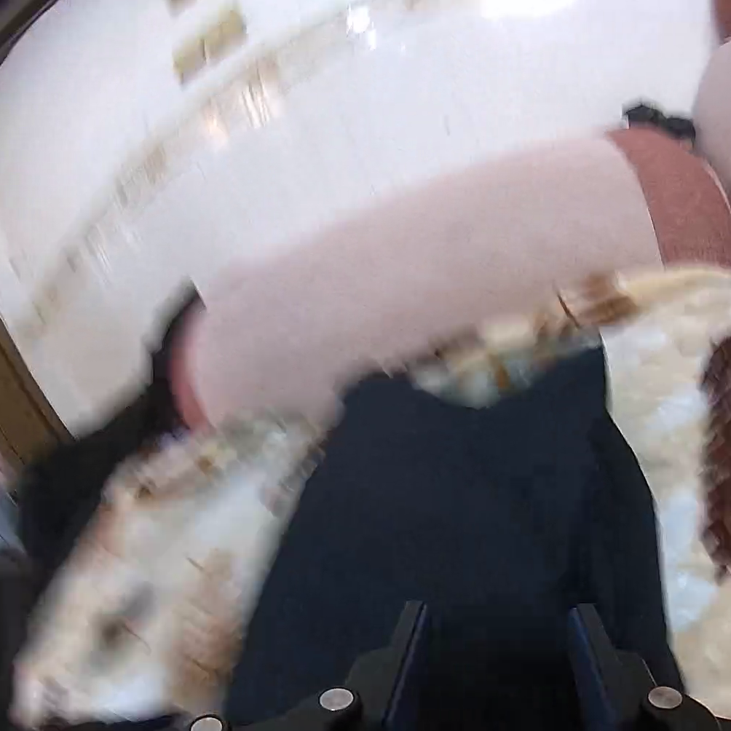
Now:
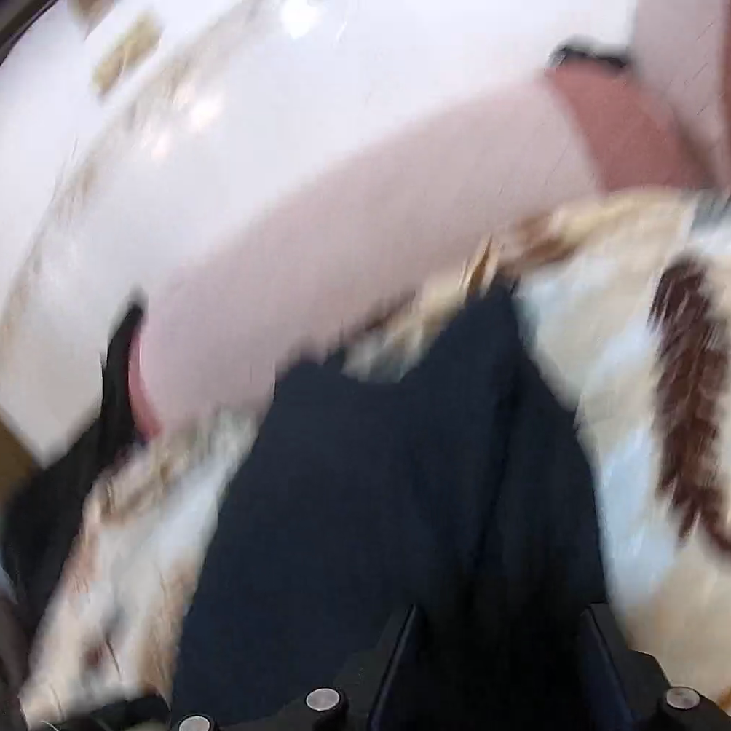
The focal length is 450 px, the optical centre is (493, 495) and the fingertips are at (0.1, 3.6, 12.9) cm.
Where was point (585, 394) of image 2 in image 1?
[640, 446]
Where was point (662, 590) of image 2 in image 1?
[701, 620]
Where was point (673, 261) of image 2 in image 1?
[724, 335]
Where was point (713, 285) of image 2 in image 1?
out of view
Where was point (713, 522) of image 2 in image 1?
out of view
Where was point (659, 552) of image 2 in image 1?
[701, 588]
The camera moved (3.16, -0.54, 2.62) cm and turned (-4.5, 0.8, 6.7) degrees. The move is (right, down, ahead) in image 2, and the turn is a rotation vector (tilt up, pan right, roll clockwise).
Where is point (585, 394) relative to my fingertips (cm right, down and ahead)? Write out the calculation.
In image 1: (640, 446)
Lens distortion: too large to triangulate
Estimated depth ≈ 24.3 cm
Right of the camera ≈ 5.1 cm
Down from the camera ≈ -5.6 cm
Offset = (right, down, depth) - fingertips = (5.1, -5.6, 24.3) - (0.1, 3.6, 12.9) = (5.0, -9.2, 11.4) cm
Between the fingers? no
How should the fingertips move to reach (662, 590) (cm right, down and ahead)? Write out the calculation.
In image 1: (701, 620)
Lens distortion: too large to triangulate
Estimated depth ≈ 15.6 cm
Right of the camera ≈ 6.3 cm
Down from the camera ≈ 3.5 cm
Offset = (right, down, depth) - fingertips = (6.3, 3.5, 15.6) - (0.1, 3.6, 12.9) = (6.2, -0.1, 2.7) cm
Between the fingers? no
